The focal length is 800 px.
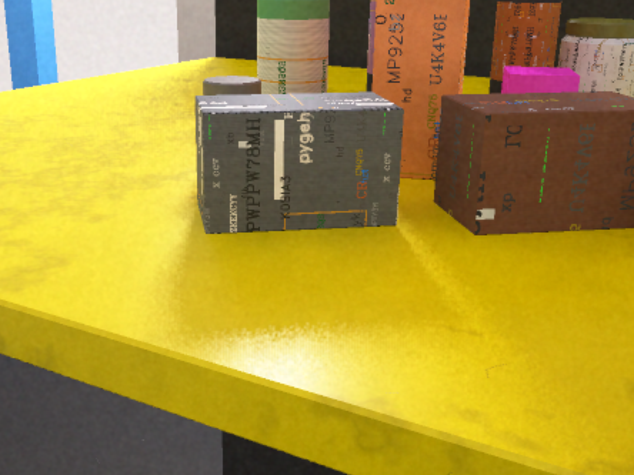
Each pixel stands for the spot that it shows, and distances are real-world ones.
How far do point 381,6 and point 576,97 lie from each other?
14.7 centimetres

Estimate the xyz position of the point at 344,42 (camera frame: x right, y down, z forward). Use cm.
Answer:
(4.2, -30.3, 125.4)

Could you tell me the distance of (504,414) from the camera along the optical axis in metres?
0.289

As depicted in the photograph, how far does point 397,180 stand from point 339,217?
41mm

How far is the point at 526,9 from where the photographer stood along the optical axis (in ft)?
2.572

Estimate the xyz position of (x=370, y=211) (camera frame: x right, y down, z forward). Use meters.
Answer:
(0.032, -0.015, 0.485)

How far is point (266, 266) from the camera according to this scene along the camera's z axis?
0.422 meters

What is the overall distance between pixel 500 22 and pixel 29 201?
0.502 m

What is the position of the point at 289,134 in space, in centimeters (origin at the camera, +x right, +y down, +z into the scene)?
(-1.6, -5.9, 45.9)

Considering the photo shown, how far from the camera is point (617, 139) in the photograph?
0.476 metres

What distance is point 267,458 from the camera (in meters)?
1.571

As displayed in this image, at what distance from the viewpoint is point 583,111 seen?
0.467 meters

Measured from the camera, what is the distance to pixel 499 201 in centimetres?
47.4

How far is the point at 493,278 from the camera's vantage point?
0.413 metres

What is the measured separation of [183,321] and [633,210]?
290 millimetres

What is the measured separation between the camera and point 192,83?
105.1 centimetres

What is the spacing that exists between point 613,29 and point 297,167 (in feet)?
1.504
